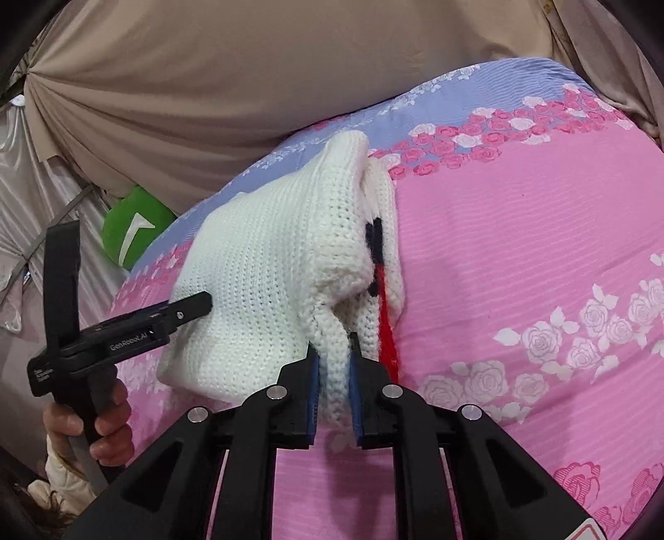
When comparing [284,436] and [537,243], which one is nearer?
[284,436]

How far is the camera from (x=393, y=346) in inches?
5.29

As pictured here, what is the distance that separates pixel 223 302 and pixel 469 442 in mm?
174

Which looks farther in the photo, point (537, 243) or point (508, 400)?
point (537, 243)

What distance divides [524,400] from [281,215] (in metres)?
0.19

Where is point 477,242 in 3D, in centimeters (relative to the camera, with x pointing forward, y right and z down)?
(15.9, 10.2, -2.6)

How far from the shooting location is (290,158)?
0.46 meters

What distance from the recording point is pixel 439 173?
225 mm

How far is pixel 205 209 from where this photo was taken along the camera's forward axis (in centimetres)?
54.7

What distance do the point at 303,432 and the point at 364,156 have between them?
0.632 ft

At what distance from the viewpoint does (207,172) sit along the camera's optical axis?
65.6cm

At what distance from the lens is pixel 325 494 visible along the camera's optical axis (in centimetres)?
10.8

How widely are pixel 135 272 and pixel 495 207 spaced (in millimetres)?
954

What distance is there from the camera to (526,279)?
0.409 feet

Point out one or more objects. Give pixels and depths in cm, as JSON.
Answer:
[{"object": "sweater", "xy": [266, 283], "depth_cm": 15.8}, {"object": "bedcover", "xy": [518, 257], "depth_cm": 13.5}]

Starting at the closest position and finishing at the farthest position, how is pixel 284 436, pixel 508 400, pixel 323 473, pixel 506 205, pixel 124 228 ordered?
1. pixel 284 436
2. pixel 508 400
3. pixel 323 473
4. pixel 506 205
5. pixel 124 228

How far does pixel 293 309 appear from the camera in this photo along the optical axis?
0.14 meters

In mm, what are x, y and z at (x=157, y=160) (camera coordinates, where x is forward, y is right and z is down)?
(594, -541, -366)
